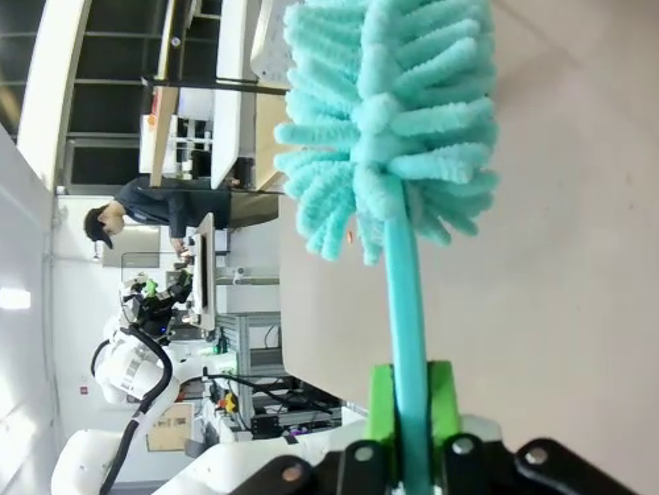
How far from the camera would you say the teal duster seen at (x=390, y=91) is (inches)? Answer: roughly 5.4 inches
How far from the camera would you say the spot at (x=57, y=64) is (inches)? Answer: roughly 197.9 inches
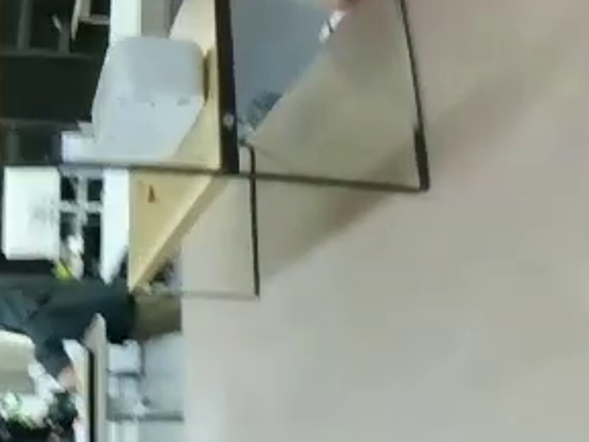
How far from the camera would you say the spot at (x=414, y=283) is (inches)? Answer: roughly 23.2 inches
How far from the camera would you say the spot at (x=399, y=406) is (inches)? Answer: roughly 23.1 inches
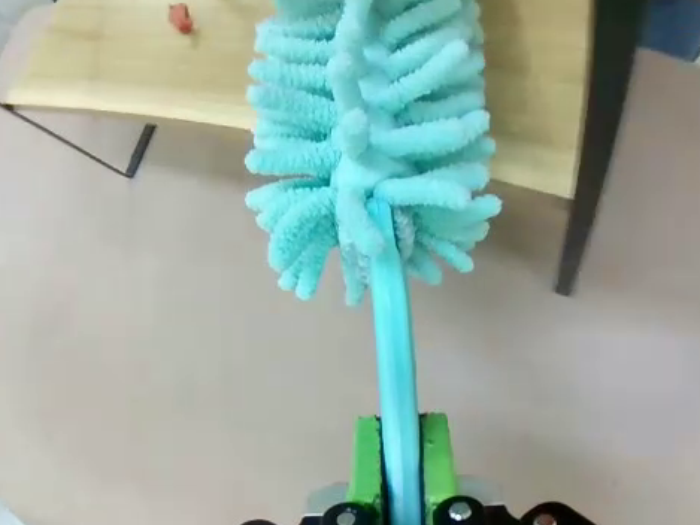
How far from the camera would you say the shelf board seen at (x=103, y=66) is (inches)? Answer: roughly 12.0 inches
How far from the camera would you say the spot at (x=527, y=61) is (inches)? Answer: roughly 8.1 inches
